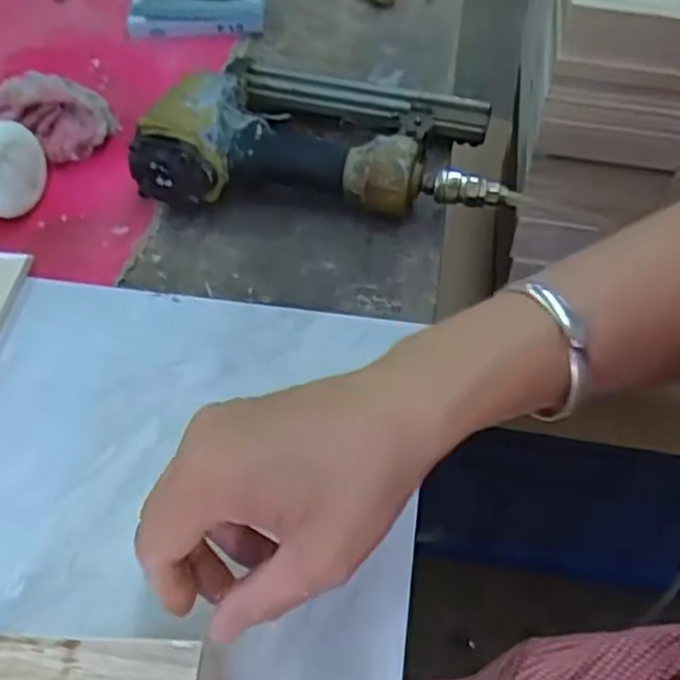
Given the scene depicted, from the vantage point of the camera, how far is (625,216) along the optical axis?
0.551 meters

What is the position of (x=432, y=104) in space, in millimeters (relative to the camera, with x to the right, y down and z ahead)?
(71, -181, 551)

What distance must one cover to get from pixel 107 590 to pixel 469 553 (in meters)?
0.737

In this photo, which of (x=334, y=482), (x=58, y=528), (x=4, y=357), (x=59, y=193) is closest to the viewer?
(x=334, y=482)

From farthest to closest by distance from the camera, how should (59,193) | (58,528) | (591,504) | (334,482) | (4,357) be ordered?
(591,504) > (59,193) > (4,357) > (58,528) > (334,482)

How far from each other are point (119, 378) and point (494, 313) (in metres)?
0.231

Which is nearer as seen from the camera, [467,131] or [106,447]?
[106,447]

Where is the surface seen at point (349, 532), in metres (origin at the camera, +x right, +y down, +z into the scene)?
(0.003, 0.070, 0.262)

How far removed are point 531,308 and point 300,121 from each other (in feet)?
1.096

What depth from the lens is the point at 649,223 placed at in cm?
31.0

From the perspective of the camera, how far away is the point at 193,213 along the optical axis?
1.693ft

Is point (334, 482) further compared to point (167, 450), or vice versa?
point (167, 450)

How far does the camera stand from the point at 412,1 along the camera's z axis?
68.2 cm

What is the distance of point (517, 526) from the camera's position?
37.75 inches

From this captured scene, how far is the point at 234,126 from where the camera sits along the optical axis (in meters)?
0.504

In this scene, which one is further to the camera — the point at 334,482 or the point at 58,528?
the point at 58,528

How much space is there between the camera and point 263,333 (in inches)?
17.28

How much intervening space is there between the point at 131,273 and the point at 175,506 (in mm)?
275

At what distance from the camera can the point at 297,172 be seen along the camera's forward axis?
1.664 feet

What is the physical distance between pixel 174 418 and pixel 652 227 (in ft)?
0.870

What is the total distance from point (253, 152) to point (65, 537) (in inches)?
10.95

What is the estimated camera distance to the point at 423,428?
0.882 feet

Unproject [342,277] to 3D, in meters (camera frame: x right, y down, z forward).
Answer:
(0.002, -0.042, 0.483)
